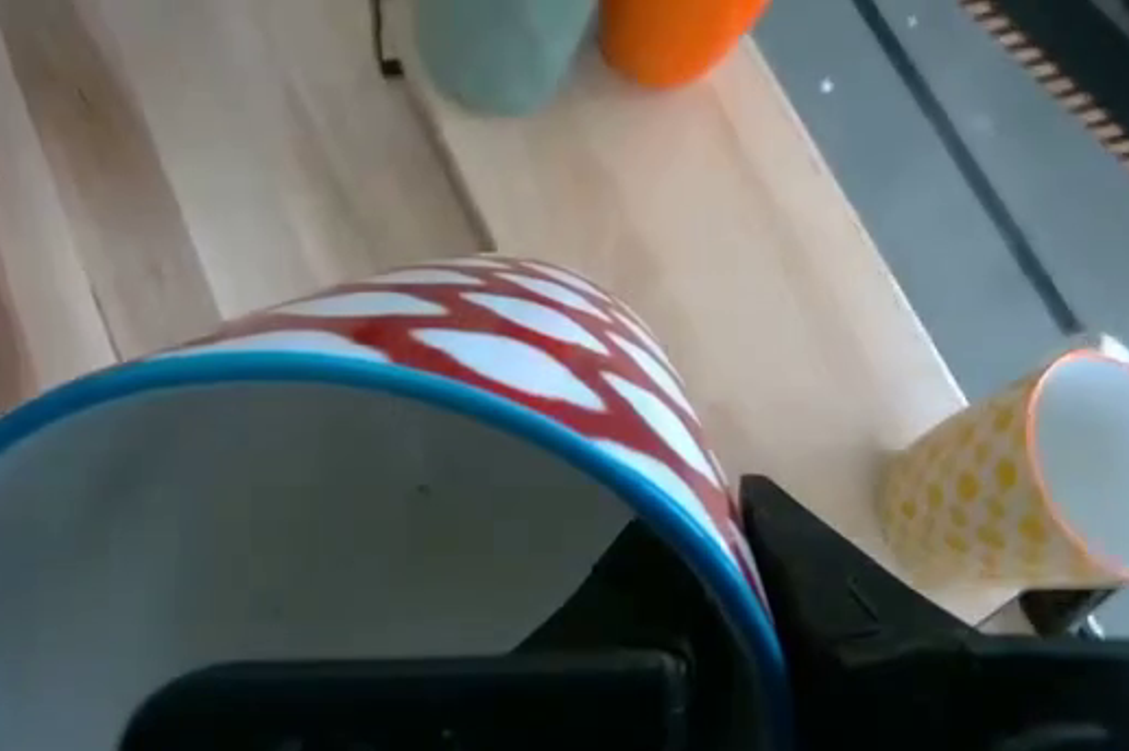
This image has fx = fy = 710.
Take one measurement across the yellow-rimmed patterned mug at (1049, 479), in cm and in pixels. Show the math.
True size ≈ 8.3 cm
Endpoints: (1049, 363), (1049, 586)
Size in pixels = 586 - 363 = 223 px
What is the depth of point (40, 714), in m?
0.091
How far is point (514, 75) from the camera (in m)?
0.324
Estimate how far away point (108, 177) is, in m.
0.326
